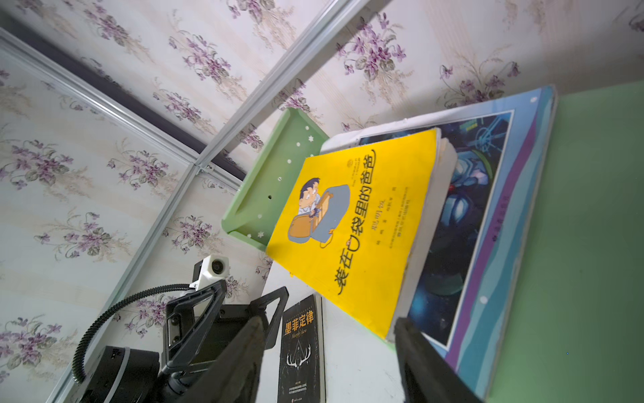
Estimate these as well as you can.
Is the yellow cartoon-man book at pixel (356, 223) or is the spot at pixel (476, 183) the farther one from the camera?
The yellow cartoon-man book at pixel (356, 223), by depth.
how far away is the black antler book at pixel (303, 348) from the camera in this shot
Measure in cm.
Somewhere near 55.4 cm.
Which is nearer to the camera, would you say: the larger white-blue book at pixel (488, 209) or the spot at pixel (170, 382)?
The larger white-blue book at pixel (488, 209) is closer.
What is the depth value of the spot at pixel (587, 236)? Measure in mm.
113 mm.
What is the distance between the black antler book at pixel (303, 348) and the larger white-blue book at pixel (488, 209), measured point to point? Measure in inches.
Around 21.8 in, point to point.
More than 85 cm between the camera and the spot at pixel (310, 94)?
Nope.
